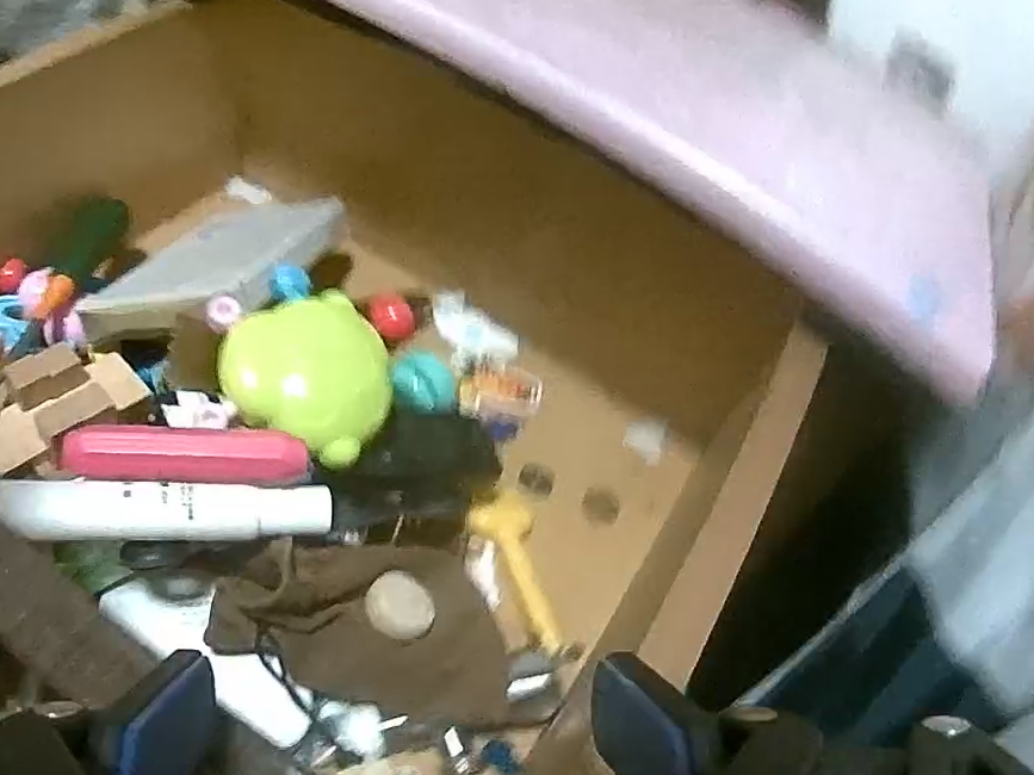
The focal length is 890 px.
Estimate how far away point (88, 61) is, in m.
0.362
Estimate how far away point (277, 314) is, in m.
0.307
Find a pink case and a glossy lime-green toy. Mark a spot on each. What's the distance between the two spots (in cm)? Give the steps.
Pink case: at (107, 452), depth ≈ 28.0 cm
Glossy lime-green toy: at (307, 365), depth ≈ 30.2 cm
Gap across the image ≈ 7.0 cm
Depth gap = 30.2 − 28.0 = 2.2 cm
Straight-line distance = √(gap across the image² + depth gap²) = √(7.0² + 2.2²) = 7.3 cm
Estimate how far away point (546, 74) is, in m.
0.291
